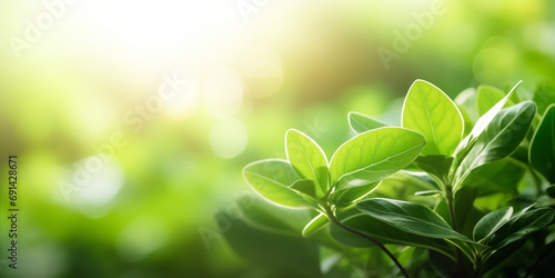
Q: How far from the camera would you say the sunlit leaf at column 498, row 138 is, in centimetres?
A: Maybe 33.9 cm.
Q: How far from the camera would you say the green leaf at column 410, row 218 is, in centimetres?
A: Maybe 33.7 cm.
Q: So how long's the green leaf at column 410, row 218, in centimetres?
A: Around 5.3 cm, longest side.
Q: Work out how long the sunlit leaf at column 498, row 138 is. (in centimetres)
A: It's about 5.2 cm long.
